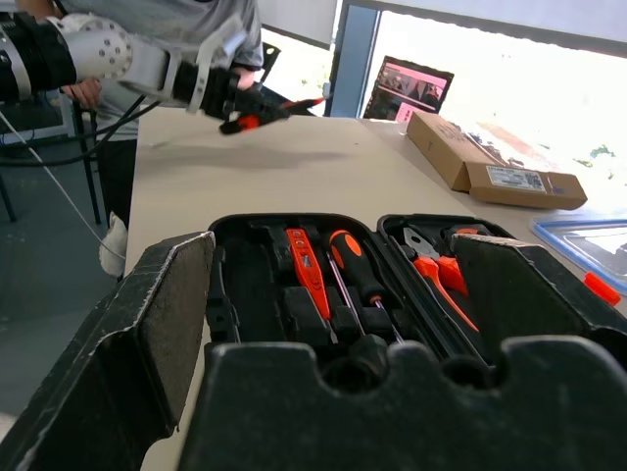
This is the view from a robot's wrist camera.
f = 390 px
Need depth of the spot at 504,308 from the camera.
3.1 inches.
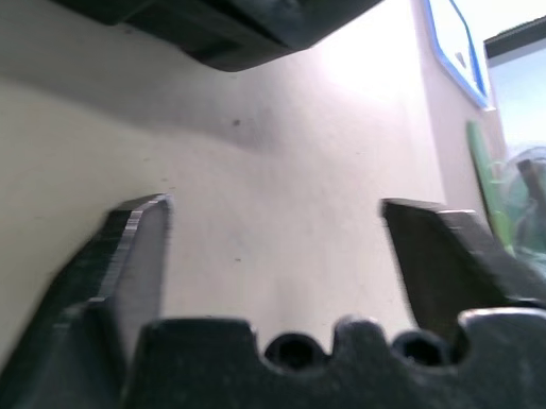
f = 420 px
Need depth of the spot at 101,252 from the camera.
2.7 inches.
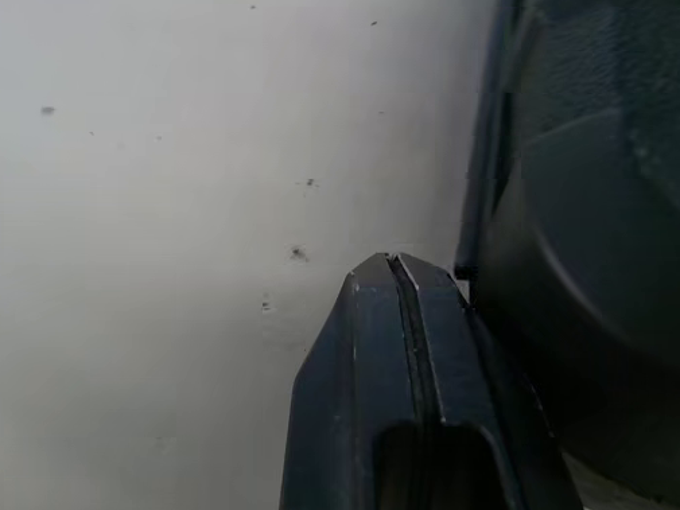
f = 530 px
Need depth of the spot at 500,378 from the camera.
2.6 inches.
